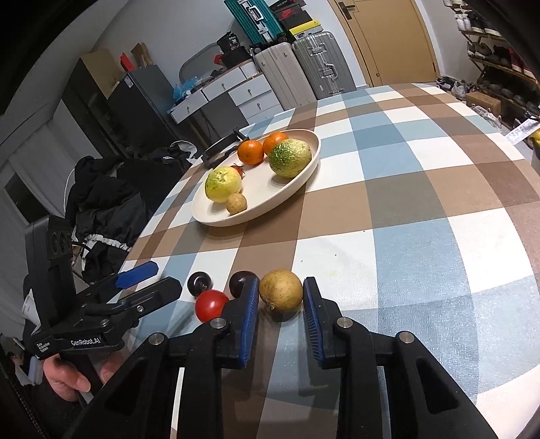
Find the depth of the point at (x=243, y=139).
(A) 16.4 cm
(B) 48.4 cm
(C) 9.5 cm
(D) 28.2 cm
(B)
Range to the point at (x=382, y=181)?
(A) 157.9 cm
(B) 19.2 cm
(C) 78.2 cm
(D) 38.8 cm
(B)
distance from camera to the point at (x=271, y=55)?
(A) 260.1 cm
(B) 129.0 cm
(B)
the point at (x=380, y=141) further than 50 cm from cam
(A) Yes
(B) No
(B)
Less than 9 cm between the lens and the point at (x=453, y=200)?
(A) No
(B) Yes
(A)
